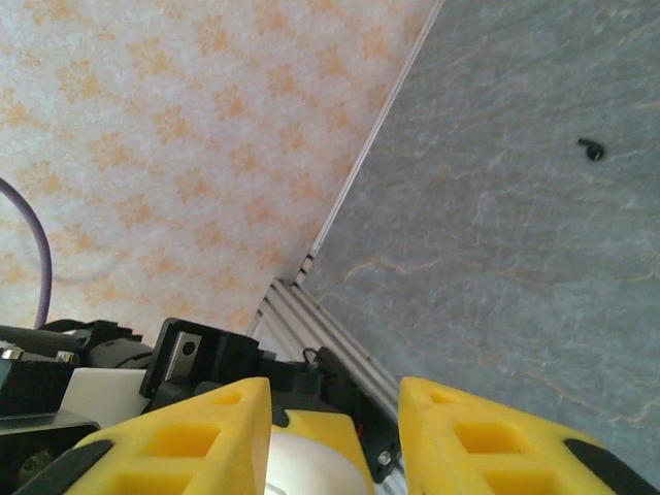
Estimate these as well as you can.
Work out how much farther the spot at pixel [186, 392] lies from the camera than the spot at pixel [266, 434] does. Approximately 6.7 cm.
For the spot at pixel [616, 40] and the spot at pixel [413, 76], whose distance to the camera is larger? The spot at pixel [413, 76], it's more distant.
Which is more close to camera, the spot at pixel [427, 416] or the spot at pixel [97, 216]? The spot at pixel [427, 416], I think.
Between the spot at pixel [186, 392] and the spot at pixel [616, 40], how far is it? Estimated: 52.1 cm.
